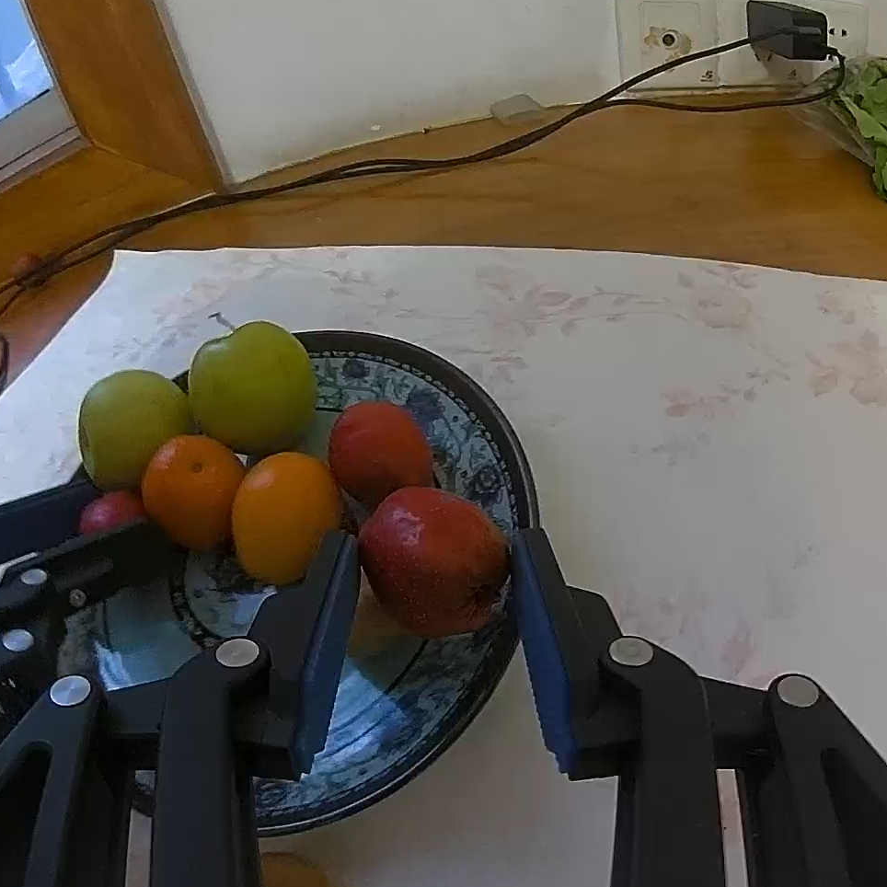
From this photo, how wide is the red fruit at x=434, y=556? Reply in plain English.
For the red fruit at x=434, y=556, the width is 0.032 metres.
From the camera, how far is the orange at x=286, y=506? Reply in plain English.
The camera is separated from the orange at x=286, y=506 by 0.146 metres.
i need the depth for the white cloth at x=879, y=489
Reply in plain English.
Looking through the camera, the white cloth at x=879, y=489 is about 0.141 metres away.
